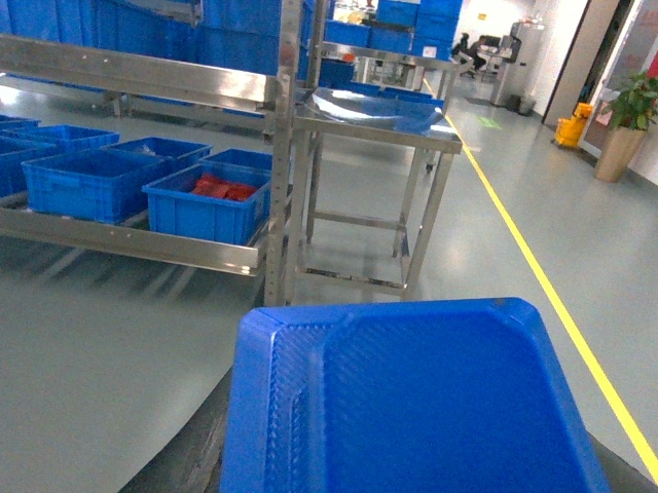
For the surface at (532, 391) versus the surface at (73, 136), the deeper object is the surface at (73, 136).
Along the camera's viewing axis, the surface at (42, 165) is 4.7 ft out.
For the surface at (99, 26) versus the surface at (360, 280), closer to the camera is the surface at (99, 26).
Looking at the surface at (159, 205) and the surface at (467, 315), the one further back is the surface at (159, 205).
The distance from the surface at (467, 315) to the surface at (73, 136) is 8.4 ft.
